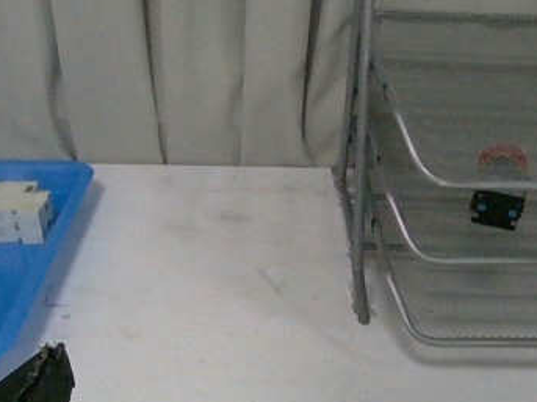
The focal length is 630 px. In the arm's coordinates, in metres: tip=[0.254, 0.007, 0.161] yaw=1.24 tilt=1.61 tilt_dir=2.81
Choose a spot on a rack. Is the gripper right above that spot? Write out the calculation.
Rack: pixel (360, 136)
Spot straight below the gripper: below the picture
Offset right in the picture ≈ 0.077 m
Offset up in the picture ≈ 0.398 m
Picture right, in the arm's axes = (cos(yaw), sin(yaw)) = (cos(1.24), sin(1.24)) = (0.325, 0.946)
Picture up, in the arm's axes = (-sin(yaw), cos(yaw)) = (-0.946, 0.325)
Move = offset right × picture right + offset up × picture up = 0.077 × (0.325, 0.946) + 0.398 × (-0.946, 0.325) = (-0.351, 0.202) m
Target = tip + move = (0.254, 0.007) + (-0.351, 0.202) = (-0.097, 0.209) m
Distance to move = √((-0.351)² + 0.202²) = 0.405 m
Lined up (within 0.02 m)? 0.405 ≥ 0.02, so no
